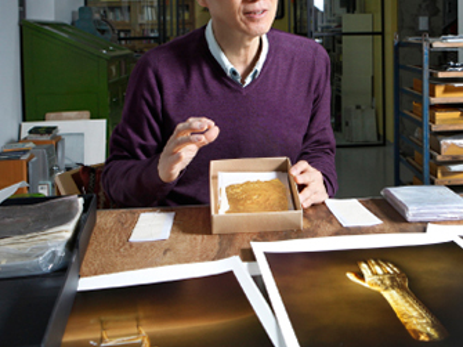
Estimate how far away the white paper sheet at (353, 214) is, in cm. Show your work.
Endpoints: (325, 201), (382, 222)
Actual size: about 12.0 cm
Size in the image = sqrt((382 - 325)^2 + (222 - 201)^2) = 61 px
Focal length: about 610 px
Distance = focal length * actual size / size in the image = 610 * 12.0 / 61 = 120.0 cm
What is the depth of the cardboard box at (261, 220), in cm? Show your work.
Endpoints: (209, 201), (301, 201)
Actual size: about 16.2 cm
Size in the image = 301 - 209 = 92 px
Distance = focal length * actual size / size in the image = 610 * 16.2 / 92 = 107.4 cm
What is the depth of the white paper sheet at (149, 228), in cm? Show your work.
Endpoints: (129, 240), (174, 213)
Actual size: about 10.0 cm
Size in the image = sqrt((174 - 129)^2 + (240 - 213)^2) = 52 px
Distance = focal length * actual size / size in the image = 610 * 10.0 / 52 = 117.3 cm
